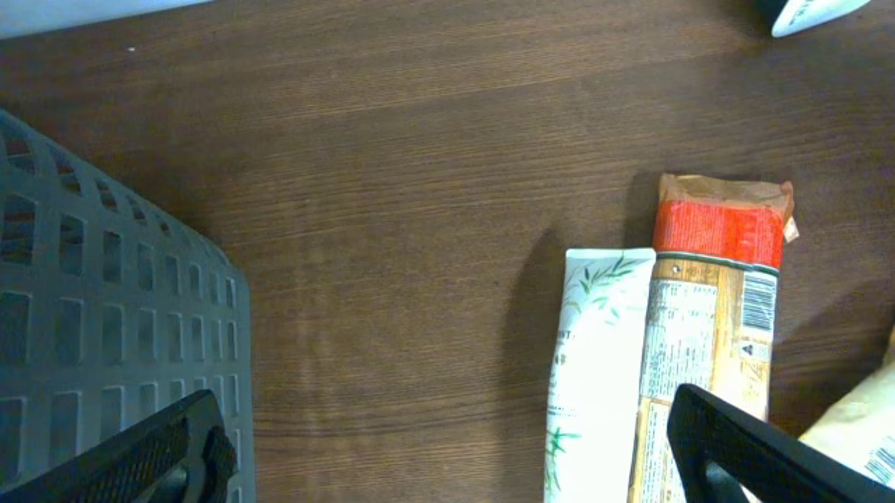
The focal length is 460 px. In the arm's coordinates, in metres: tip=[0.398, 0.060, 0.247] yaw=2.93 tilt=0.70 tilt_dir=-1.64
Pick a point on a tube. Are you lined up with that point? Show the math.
Tube: pixel (595, 376)
Where the gripper would land if lowered vertically: (487, 376)
Gap right in the image ~ 0.072 m
Gap up in the image ~ 0.002 m
Image right, in the arm's axes = (cos(yaw), sin(yaw)) = (cos(2.93), sin(2.93)) = (-0.978, 0.210)
Image up, in the arm's axes = (-sin(yaw), cos(yaw)) = (-0.210, -0.978)
Move = gap right * image right + gap up * image up = 0.072 * (-0.978, 0.210) + 0.002 * (-0.210, -0.978) = (-0.071, 0.013) m
Goal = tip + move = (0.398, 0.060) + (-0.071, 0.013) = (0.327, 0.073) m
Distance to move = sqrt((-0.071)**2 + 0.013**2) = 0.072 m
Lined up (within 0.02 m)? 0.072 >= 0.02, so no
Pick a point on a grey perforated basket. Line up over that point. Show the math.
Grey perforated basket: pixel (126, 334)
Where the gripper would land if lowered vertically: (487, 376)
Gap right in the image ~ -0.163 m
Gap up in the image ~ 0.022 m
Image right, in the arm's axes = (cos(yaw), sin(yaw)) = (cos(2.93), sin(2.93)) = (-0.978, 0.210)
Image up, in the arm's axes = (-sin(yaw), cos(yaw)) = (-0.210, -0.978)
Move = gap right * image right + gap up * image up = -0.163 * (-0.978, 0.210) + 0.022 * (-0.210, -0.978) = (0.155, -0.056) m
Goal = tip + move = (0.398, 0.060) + (0.155, -0.056) = (0.553, 0.004) m
Distance to move = sqrt(0.155**2 + (-0.056)**2) = 0.165 m
Lined up to begin with (within 0.02 m)? 0.165 >= 0.02, so no
